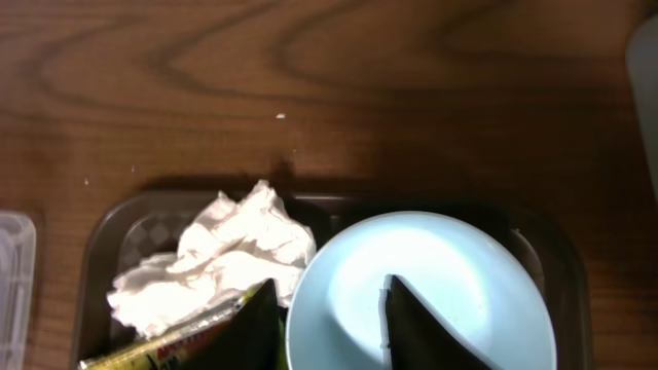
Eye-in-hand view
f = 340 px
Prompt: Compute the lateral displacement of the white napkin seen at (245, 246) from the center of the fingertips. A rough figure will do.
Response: Roughly 5 cm left for the white napkin seen at (245, 246).

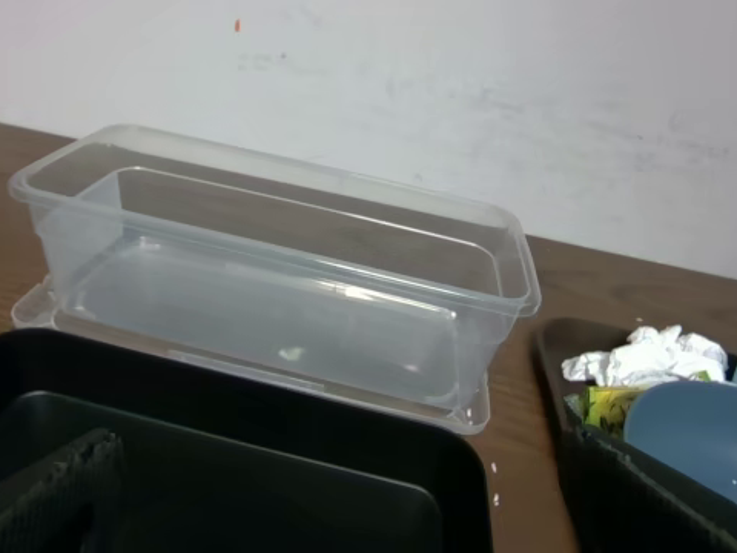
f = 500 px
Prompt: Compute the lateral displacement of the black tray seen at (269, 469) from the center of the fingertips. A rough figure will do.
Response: Roughly 4 cm left for the black tray seen at (269, 469).

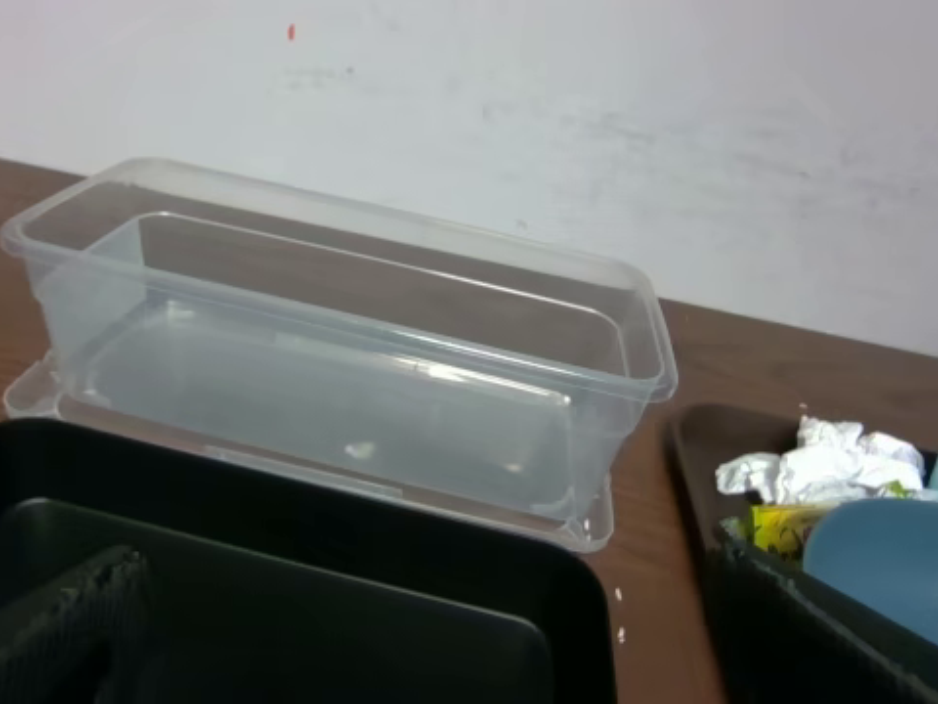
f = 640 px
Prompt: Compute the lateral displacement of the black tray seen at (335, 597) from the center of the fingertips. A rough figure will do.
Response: Roughly 4 cm left for the black tray seen at (335, 597).

